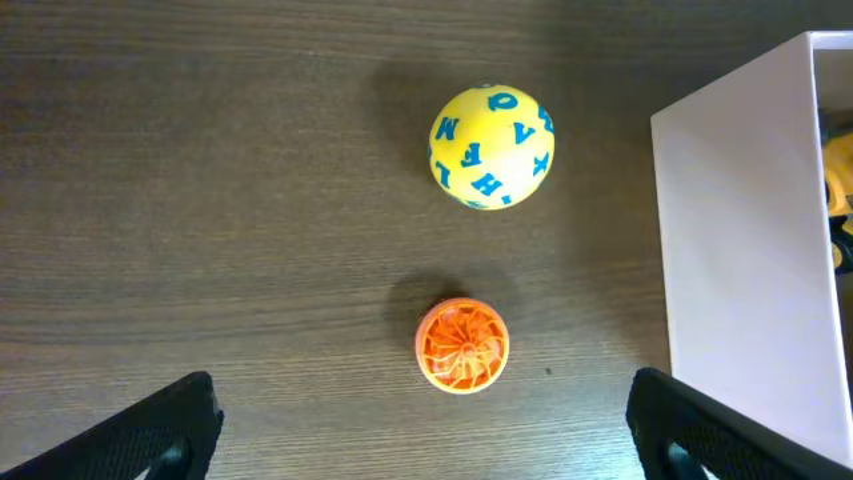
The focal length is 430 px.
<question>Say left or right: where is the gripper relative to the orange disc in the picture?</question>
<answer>left</answer>
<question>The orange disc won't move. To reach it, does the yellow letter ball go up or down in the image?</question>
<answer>down</answer>
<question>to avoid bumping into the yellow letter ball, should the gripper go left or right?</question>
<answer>left</answer>
